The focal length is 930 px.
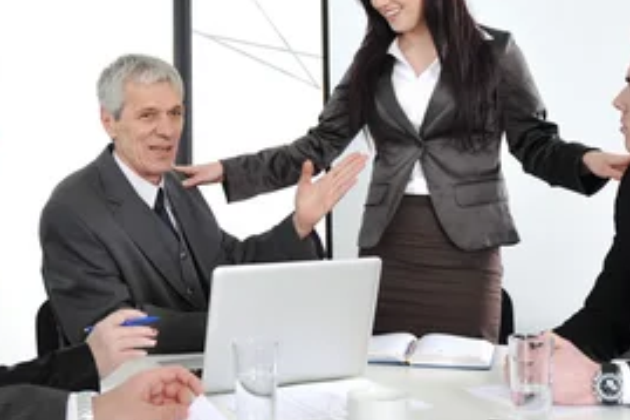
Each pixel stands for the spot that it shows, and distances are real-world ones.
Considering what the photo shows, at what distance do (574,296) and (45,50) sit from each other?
2491 mm

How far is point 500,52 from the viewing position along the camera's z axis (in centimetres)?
273

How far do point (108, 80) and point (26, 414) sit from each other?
1356mm

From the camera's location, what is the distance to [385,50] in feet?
9.19

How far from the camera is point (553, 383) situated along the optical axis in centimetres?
150

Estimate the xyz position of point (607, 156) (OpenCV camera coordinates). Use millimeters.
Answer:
(759, -146, 2506)

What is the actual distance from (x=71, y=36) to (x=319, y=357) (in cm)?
268

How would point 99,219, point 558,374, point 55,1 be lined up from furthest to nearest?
point 55,1 → point 99,219 → point 558,374

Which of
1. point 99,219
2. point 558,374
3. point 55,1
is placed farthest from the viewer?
point 55,1

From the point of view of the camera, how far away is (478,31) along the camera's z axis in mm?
2733

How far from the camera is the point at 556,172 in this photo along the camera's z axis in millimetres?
2680

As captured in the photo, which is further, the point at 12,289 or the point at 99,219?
the point at 12,289

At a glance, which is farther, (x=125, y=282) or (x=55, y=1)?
(x=55, y=1)

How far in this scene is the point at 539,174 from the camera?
275 cm

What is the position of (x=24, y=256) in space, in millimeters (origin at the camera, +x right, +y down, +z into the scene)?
(-1233, 199, 3909)

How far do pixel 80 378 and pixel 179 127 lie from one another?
1032 millimetres

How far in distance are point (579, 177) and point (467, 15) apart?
0.55 metres

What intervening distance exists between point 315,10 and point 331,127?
1607 millimetres

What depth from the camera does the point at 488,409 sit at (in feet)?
4.94

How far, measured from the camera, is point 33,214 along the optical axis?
3893 millimetres

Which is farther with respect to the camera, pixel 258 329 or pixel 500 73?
pixel 500 73

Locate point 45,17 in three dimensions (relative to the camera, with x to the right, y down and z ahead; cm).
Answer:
(-115, -82, 387)

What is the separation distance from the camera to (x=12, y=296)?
153 inches
